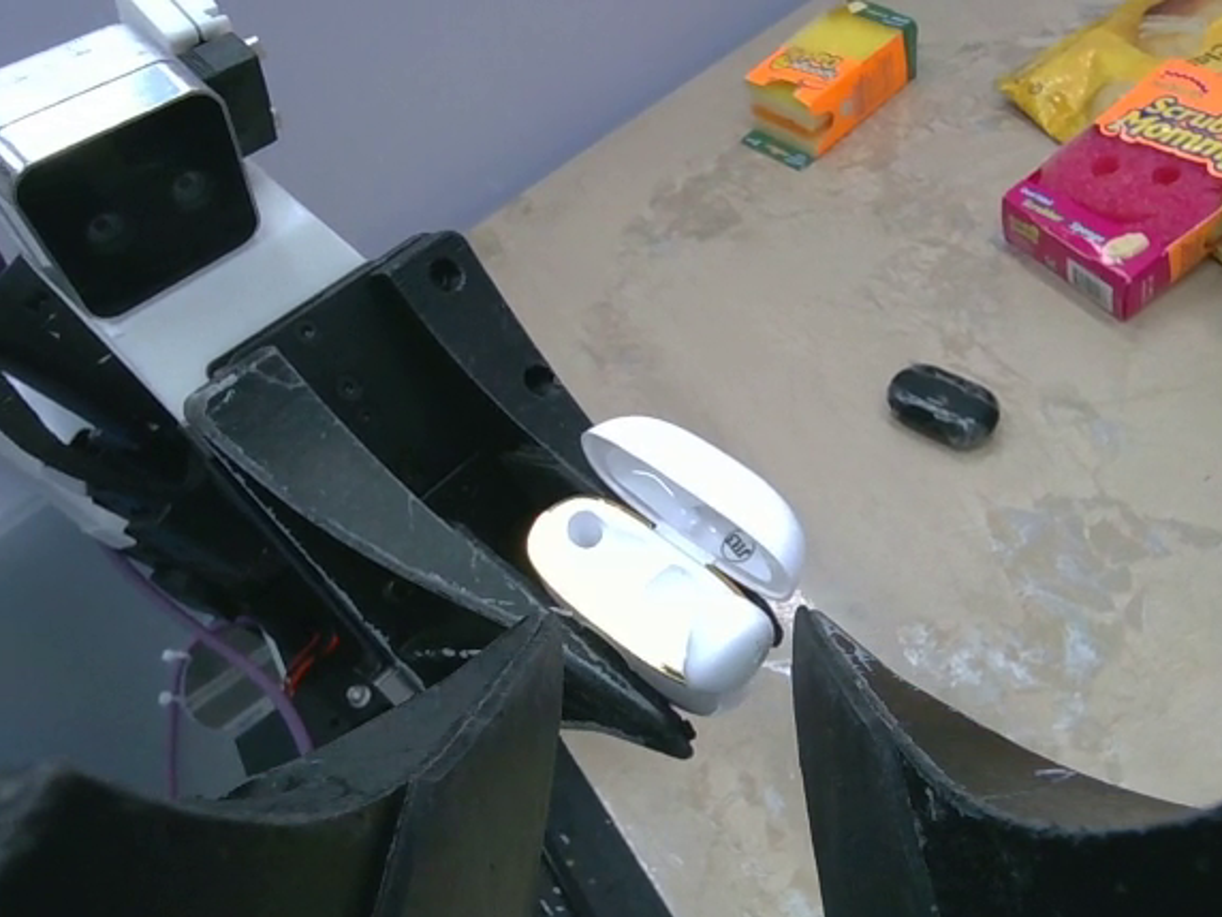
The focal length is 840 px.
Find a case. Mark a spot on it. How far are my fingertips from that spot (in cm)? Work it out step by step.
Where the fingertips would meet: at (673, 627), depth ≈ 14.9 cm
Case: at (665, 588), depth ≈ 16.2 cm
Ahead = object depth - fingertip depth = 16.2 - 14.9 = 1.3 cm
Right of the fingertips ≈ -0.2 cm
Down from the fingertips ≈ -0.6 cm
Straight-line distance = sqrt(ahead^2 + right^2 + down^2) = sqrt(1.3^2 + (-0.2)^2 + (-0.6)^2) = 1.4 cm
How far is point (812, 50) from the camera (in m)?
0.637
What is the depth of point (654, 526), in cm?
17.3
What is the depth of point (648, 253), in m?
0.643
